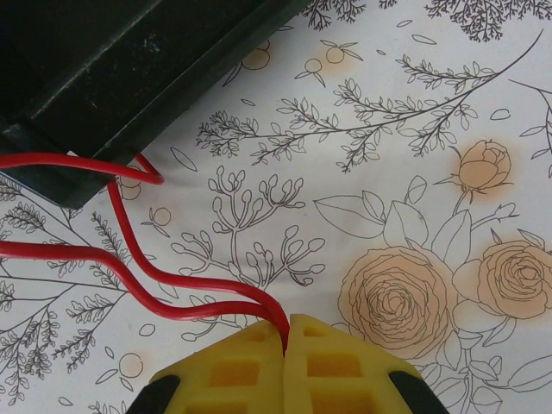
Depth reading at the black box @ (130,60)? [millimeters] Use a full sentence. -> Measured from the camera, the black box @ (130,60) is 88 mm away.
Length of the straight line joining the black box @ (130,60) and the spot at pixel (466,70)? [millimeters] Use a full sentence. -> The estimated distance from the spot at pixel (466,70) to the black box @ (130,60) is 113 mm.
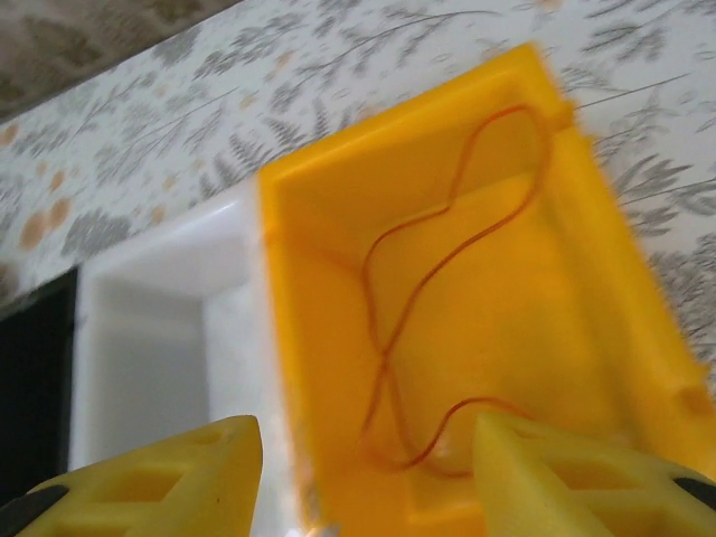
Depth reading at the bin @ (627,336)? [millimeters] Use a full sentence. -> Measured from the camera, the bin @ (627,336) is 122 mm away.
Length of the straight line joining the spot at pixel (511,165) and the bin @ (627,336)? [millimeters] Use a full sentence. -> The estimated distance from the bin @ (627,336) to the spot at pixel (511,165) is 106 mm.
